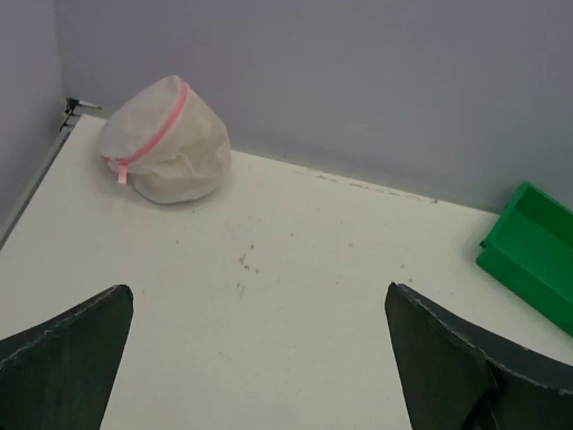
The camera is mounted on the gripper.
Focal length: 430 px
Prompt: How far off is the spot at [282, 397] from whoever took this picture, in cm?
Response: 50

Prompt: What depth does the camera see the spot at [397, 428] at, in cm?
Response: 51

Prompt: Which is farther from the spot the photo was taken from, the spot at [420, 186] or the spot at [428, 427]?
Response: spot at [420, 186]

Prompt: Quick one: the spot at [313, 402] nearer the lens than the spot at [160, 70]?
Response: yes

